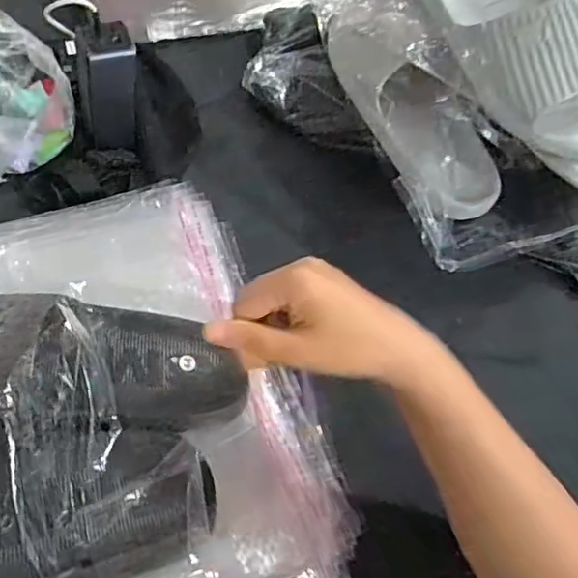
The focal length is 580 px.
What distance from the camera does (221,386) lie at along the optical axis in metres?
0.448

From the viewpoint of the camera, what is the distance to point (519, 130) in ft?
1.727

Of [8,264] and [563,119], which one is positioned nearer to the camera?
[8,264]

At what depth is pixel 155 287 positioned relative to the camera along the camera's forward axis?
471mm

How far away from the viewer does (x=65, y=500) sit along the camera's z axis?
0.344 meters

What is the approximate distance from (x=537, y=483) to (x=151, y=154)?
0.441 meters

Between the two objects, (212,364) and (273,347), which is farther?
(212,364)

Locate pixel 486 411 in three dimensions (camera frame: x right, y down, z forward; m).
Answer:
(0.114, 0.073, 0.397)

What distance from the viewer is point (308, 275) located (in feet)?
1.188

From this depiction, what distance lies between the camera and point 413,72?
0.561 m

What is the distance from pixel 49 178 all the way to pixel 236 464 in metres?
0.331

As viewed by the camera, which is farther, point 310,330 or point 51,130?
point 51,130

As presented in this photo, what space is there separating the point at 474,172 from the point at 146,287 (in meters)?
0.325

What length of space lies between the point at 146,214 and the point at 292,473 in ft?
0.793

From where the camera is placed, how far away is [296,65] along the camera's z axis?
655mm

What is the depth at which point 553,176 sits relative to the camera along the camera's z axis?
556mm

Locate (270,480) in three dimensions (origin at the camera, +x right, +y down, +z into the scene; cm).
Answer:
(-1.8, 13.4, 42.5)

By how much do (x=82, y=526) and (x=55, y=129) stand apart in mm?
386

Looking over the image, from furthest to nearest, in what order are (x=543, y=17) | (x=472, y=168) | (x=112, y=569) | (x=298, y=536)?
(x=472, y=168) > (x=543, y=17) > (x=298, y=536) > (x=112, y=569)

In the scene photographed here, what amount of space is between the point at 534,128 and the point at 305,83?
0.784 feet

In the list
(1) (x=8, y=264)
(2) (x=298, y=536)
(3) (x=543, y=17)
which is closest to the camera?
(2) (x=298, y=536)

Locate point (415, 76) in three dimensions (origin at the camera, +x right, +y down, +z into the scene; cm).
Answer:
(11.0, -19.9, 56.0)

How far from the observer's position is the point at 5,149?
0.502m
